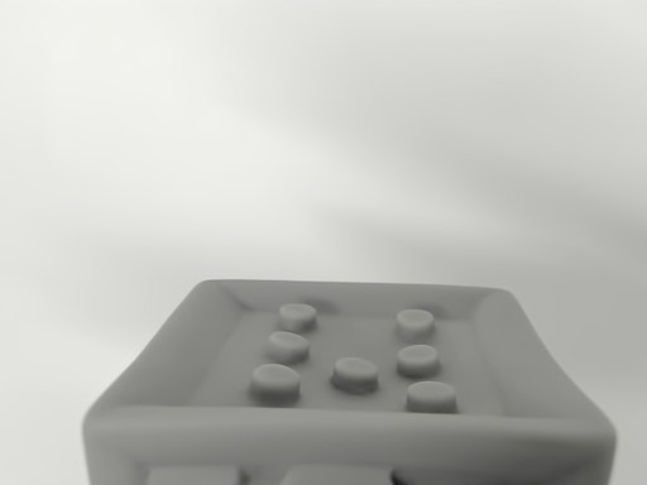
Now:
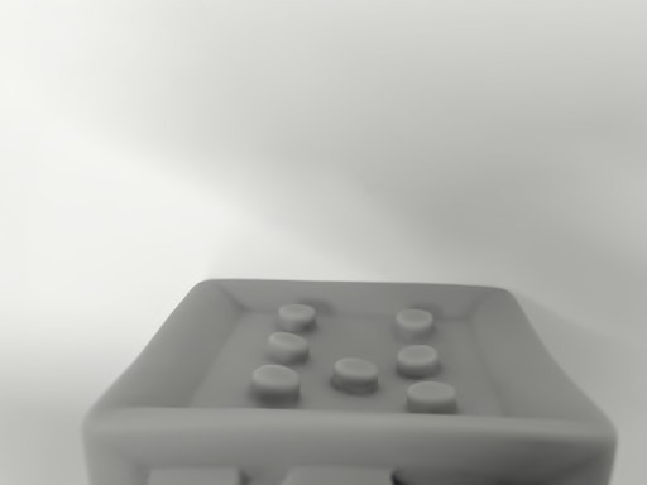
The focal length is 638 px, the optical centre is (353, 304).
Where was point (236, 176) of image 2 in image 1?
[149, 78]
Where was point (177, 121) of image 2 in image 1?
[114, 49]
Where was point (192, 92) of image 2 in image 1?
[121, 32]
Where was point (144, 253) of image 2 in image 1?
[101, 125]
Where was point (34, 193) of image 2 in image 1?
[39, 94]
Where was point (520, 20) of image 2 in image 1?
out of view
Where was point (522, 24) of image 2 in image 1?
out of view
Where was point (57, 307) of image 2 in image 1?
[55, 161]
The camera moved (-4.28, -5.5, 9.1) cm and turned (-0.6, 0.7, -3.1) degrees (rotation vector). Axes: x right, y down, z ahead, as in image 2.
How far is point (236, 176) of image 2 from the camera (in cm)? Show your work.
In image 1: (149, 78)
Lens distortion: small
Corrected for the turn = (149, 78) rotated by (0.6, -0.7, 3.1) degrees = (152, 59)
Shift in y = 59 - 176 = -117 px
Pixels from centre = 59 - 304 = -245 px
Depth = (focal length * move down - pixels from centre * move ahead) / shift = (638 * (-5.5) - (-245) * 9.1) / (-117) = (-3509 - (-2229.5)) / (-117) = -1279.5 / (-117) = 10.9 cm
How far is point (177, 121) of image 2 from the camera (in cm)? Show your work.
In image 1: (114, 49)
Lens distortion: small
Corrected for the turn = (114, 49) rotated by (0.6, -0.7, 3.1) degrees = (118, 27)
Shift in y = 27 - 121 = -94 px
Pixels from centre = 27 - 304 = -277 px
Depth = (focal length * move down - pixels from centre * move ahead) / shift = (638 * (-5.5) - (-277) * 9.1) / (-94) = (-3509 - (-2520.7)) / (-94) = -988.3 / (-94) = 10.5 cm
